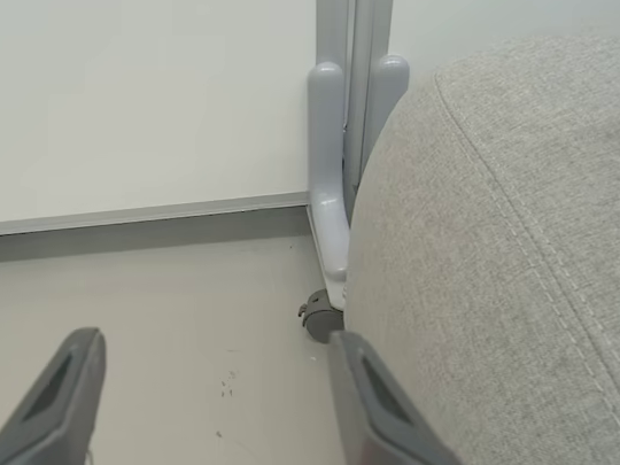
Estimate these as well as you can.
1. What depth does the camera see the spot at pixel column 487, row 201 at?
11.3 in
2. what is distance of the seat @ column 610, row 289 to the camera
8.5 in
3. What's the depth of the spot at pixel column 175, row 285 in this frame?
29.7 in
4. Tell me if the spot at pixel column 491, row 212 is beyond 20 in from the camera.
no
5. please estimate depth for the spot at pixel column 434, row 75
16.3 in
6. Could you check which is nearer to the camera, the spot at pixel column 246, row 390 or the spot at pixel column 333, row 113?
the spot at pixel column 246, row 390
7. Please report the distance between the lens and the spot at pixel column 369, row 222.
16.0 in
